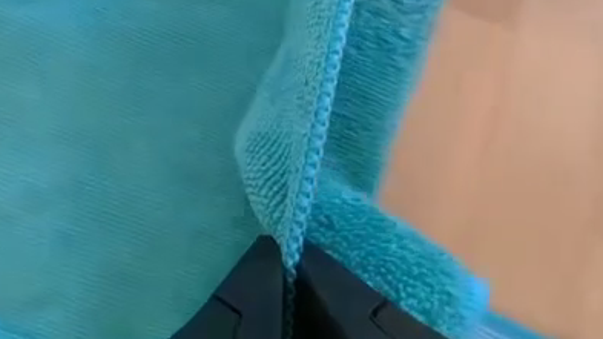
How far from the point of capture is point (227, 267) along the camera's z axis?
0.533 ft

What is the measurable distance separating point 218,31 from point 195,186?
0.179 ft

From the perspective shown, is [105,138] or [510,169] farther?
[510,169]

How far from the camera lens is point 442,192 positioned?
0.618 feet

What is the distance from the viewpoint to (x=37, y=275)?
14.8 centimetres

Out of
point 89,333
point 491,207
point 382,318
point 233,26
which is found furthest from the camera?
point 491,207

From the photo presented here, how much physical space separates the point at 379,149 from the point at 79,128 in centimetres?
10.3

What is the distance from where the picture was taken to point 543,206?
7.80 inches

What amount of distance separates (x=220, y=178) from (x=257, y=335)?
0.350 feet

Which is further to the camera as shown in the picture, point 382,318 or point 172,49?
point 172,49

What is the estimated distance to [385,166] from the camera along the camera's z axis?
0.601ft

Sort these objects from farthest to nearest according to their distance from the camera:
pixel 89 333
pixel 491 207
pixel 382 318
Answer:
pixel 491 207 → pixel 89 333 → pixel 382 318

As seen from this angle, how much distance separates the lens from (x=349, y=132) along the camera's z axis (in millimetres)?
172

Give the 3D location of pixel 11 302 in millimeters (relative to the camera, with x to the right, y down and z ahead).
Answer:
(-91, 42, 145)

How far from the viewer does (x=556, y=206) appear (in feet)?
0.654

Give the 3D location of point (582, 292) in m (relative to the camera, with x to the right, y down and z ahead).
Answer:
(0.104, 0.046, 0.199)

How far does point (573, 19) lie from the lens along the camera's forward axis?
8.23 inches

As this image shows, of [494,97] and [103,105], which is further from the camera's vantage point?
[494,97]

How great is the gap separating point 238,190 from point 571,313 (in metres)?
0.133

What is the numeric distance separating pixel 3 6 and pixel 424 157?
15.6 cm

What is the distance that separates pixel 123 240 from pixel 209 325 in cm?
10.2

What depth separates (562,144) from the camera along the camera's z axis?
0.203 m

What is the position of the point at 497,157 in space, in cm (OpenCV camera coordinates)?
(7.2, -0.4, 19.5)
